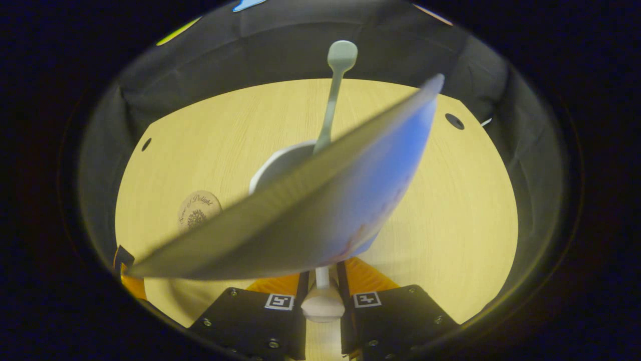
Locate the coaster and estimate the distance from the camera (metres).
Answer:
[199, 208], 0.167 metres

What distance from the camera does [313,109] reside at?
0.782 feet

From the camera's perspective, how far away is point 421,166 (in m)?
0.190

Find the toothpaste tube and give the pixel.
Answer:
[330,200]

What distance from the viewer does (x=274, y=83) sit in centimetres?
29.1

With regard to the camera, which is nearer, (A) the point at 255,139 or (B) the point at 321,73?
(A) the point at 255,139

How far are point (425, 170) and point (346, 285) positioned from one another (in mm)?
190

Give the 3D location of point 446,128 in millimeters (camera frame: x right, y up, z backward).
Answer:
(245, 125, -222)

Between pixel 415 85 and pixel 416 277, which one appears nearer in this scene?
pixel 416 277

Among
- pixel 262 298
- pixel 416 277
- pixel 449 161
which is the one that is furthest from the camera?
pixel 449 161

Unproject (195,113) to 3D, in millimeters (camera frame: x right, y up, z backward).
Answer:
(-316, 205, -266)

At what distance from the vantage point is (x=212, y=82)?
31.8 centimetres

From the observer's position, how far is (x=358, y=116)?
22.9 cm

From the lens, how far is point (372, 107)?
0.239m

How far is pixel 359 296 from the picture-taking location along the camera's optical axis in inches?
2.74

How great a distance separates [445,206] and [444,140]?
137 millimetres

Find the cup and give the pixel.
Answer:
(277, 163)

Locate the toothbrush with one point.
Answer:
[333,96]

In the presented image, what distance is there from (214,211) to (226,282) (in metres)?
0.102

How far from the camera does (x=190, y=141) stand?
0.224m

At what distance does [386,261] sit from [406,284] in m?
0.048
